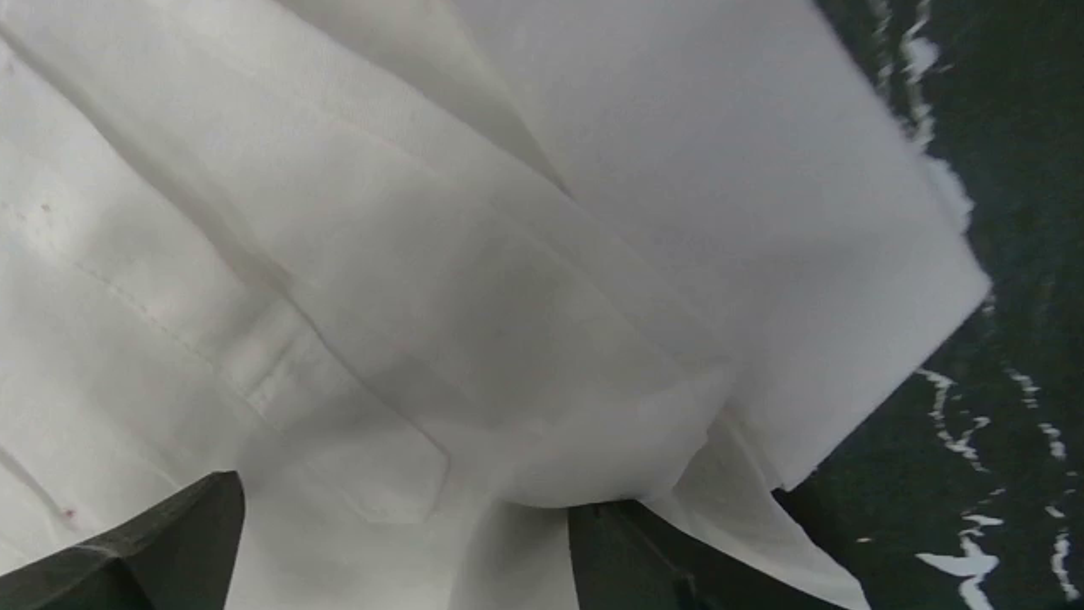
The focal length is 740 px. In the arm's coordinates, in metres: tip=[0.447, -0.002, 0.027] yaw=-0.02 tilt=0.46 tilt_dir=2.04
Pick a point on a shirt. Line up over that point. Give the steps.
Shirt: pixel (225, 242)
Going straight down, the gripper lands at: (404, 477)
Error right in the picture ≈ -0.034 m
Error up in the picture ≈ 0.047 m
Picture right, in the arm's axes = (cos(yaw), sin(yaw)) = (cos(-0.02), sin(-0.02)) = (1.000, -0.020)
Picture up, in the arm's axes = (-sin(yaw), cos(yaw)) = (0.020, 1.000)
Move = error right × picture right + error up × picture up = -0.034 × (1.000, -0.020) + 0.047 × (0.020, 1.000) = (-0.033, 0.048) m
New position = tip + move = (0.447, -0.002) + (-0.033, 0.048) = (0.414, 0.046) m
Distance to move = √((-0.033)² + 0.048²) = 0.058 m
Already lined up (within 0.02 m)? 0.058 ≥ 0.02, so no
